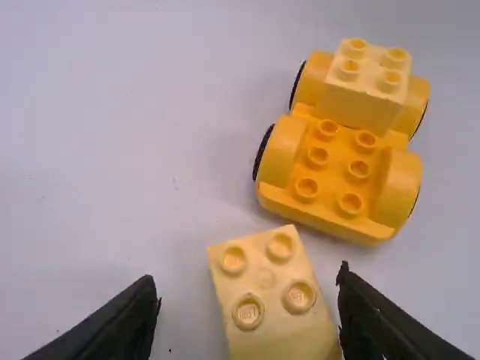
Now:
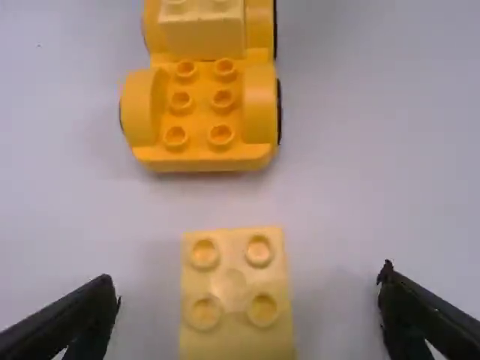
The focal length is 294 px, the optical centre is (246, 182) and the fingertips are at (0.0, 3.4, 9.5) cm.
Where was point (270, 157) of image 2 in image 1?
[388, 241]
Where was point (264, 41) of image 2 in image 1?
[407, 128]
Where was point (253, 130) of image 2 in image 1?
[385, 211]
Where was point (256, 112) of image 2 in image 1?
[395, 196]
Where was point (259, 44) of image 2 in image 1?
[401, 129]
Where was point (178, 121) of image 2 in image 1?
[311, 174]
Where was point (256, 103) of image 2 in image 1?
[399, 187]
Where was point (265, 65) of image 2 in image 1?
[408, 152]
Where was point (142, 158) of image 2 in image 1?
[265, 195]
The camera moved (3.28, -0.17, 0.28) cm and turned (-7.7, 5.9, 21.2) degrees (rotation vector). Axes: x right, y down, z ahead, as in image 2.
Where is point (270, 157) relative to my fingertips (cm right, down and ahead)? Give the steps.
Match in image 1: (388, 241)
Lens distortion: small
Corrected for the turn = (388, 241) rotated by (7.7, -5.9, -21.2) degrees = (356, 153)
Shift in x = 356 - 270 = 86 px
Pixels from centre = 356 - 246 = 110 px
Depth = (focal length * move right - pixels from centre * move ahead) / shift = (294 * 3.28 - 110 * 0.28) / 86 = (964.32 - 30.8) / 86 = 933.52 / 86 = 10.9 cm
Right of the camera = (x - centre x) * depth / focal length = (270 - 246) * 10.9 / 294 = 0.9 cm
Down from the camera = (y - centre y) * depth / focal length = (157 - 182) * 10.9 / 294 = -0.9 cm
Offset = (right, down, depth) - fingertips = (0.9, -0.9, 10.9) - (0.0, 3.4, 9.5) = (0.9, -4.3, 1.4) cm
Between the fingers? no
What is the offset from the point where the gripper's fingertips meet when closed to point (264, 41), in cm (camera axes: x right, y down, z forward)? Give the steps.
Match in image 1: (407, 128)
Lens distortion: small
Corrected for the turn = (407, 128) rotated by (7.7, -5.9, -21.2) degrees = (340, 40)
Shift in x = 340 - 264 = 76 px
Pixels from centre = 340 - 246 = 94 px
Depth = (focal length * move right - pixels from centre * move ahead) / shift = (294 * 3.28 - 94 * 0.28) / 76 = (964.32 - 26.32) / 76 = 938 / 76 = 12.3 cm
Right of the camera = (x - centre x) * depth / focal length = (264 - 246) * 12.3 / 294 = 0.8 cm
Down from the camera = (y - centre y) * depth / focal length = (41 - 182) * 12.3 / 294 = -5.9 cm
Offset = (right, down, depth) - fingertips = (0.8, -5.9, 12.3) - (0.0, 3.4, 9.5) = (0.8, -9.3, 2.8) cm
Between the fingers? no
